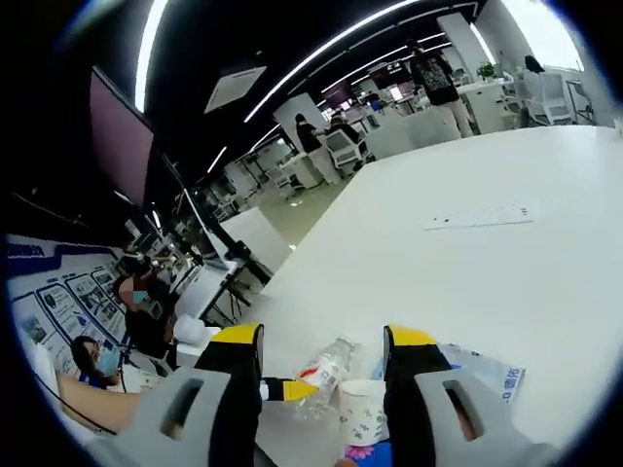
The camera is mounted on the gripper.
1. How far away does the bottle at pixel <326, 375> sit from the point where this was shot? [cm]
around 24.5 centimetres
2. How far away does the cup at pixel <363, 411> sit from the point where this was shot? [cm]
around 15.9 centimetres
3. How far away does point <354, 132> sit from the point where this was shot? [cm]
around 273.1 centimetres
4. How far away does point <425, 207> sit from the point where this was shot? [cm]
around 49.7 centimetres
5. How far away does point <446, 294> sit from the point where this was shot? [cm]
around 28.8 centimetres
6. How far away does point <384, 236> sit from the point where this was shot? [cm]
around 51.0 centimetres
